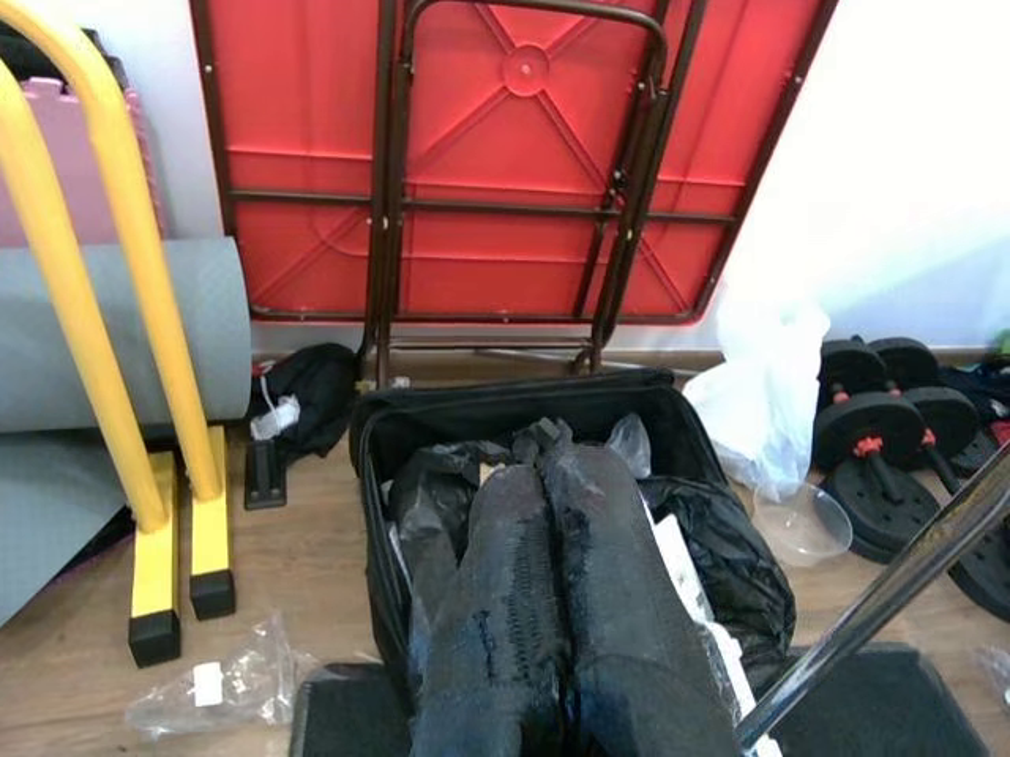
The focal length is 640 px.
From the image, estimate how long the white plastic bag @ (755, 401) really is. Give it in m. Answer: Approximately 0.34m.
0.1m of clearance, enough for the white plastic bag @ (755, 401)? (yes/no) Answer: No.
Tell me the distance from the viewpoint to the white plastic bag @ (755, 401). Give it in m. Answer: Approximately 1.20m.
